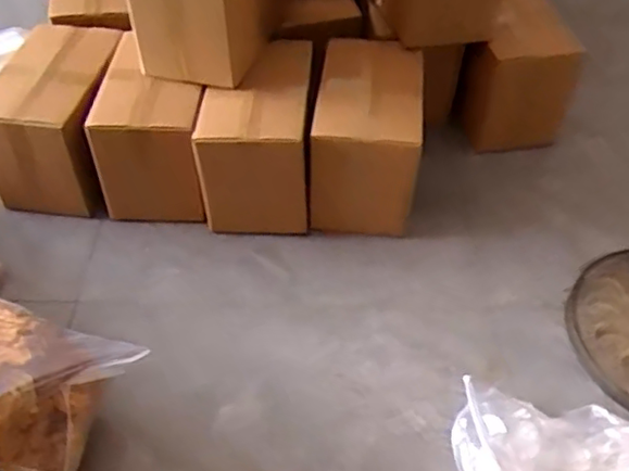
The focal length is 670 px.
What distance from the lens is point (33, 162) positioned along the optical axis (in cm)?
139.0

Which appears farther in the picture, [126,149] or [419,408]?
[126,149]

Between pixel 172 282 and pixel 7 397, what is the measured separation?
447 mm

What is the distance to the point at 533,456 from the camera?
38.81 inches

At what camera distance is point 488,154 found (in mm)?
1478

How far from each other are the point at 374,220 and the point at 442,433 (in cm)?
44.4

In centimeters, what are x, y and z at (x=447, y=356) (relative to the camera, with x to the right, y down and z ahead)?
(22.5, 20.6, 115.3)

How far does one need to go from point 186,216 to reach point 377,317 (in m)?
0.46

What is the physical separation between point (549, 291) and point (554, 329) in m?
0.08

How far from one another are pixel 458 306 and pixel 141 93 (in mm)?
746

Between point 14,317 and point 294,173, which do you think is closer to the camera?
point 14,317

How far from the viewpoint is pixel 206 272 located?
1.29 meters

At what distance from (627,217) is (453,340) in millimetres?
609

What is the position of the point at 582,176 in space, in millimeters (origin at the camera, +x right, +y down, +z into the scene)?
(583, -129, 1486)

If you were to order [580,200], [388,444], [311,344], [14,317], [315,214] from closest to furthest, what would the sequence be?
[14,317]
[388,444]
[311,344]
[315,214]
[580,200]

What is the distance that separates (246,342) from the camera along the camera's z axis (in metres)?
1.20

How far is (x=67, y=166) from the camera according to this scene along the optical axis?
1366 mm

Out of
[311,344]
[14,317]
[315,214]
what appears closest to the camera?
[14,317]

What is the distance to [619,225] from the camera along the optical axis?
1.53 m

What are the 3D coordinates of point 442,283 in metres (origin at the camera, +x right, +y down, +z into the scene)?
(0.238, 0.090, 1.262)

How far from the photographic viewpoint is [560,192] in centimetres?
150.0

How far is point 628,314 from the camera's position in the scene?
1.16 meters

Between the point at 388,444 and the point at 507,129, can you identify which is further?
the point at 507,129
